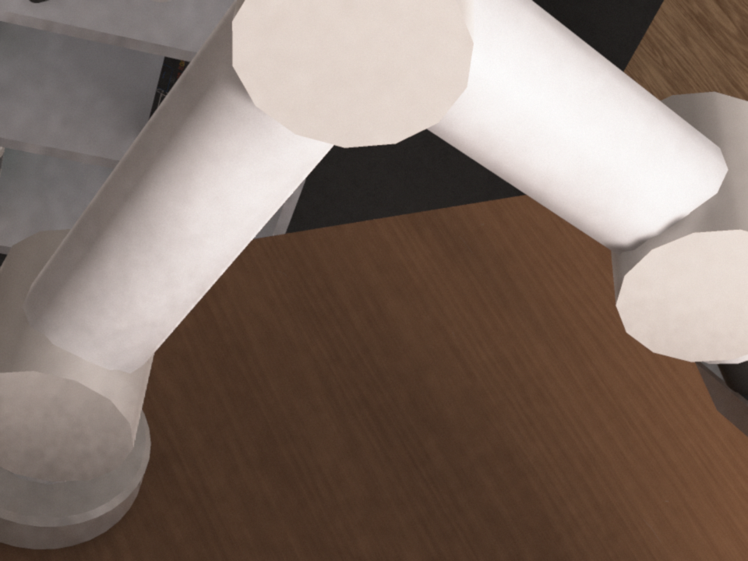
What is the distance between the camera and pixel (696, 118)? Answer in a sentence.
Pixel (696, 118) sits about 29.6 in away.
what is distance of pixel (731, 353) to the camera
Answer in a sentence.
Its depth is about 29.8 in.
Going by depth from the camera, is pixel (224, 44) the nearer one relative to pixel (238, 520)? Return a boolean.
True
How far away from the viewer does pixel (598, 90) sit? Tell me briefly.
Roughly 25.8 in.
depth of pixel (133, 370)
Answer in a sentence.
It's about 30.9 in away.
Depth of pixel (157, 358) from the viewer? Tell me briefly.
Roughly 38.8 in from the viewpoint.
